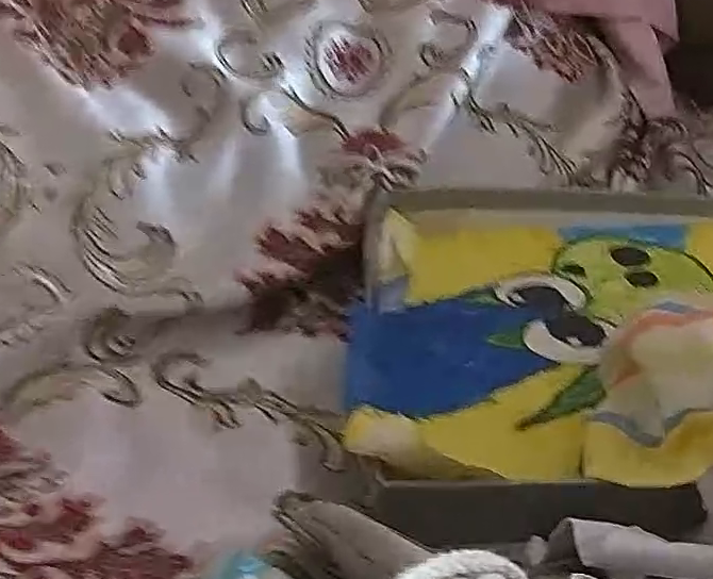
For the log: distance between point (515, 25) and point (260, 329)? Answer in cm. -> 35.0 cm.
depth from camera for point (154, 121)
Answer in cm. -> 47.9 cm.
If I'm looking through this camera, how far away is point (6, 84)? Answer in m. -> 0.464 m.
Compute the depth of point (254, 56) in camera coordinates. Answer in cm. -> 53.3 cm.
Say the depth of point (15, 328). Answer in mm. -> 358 mm.
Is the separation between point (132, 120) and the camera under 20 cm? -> No.
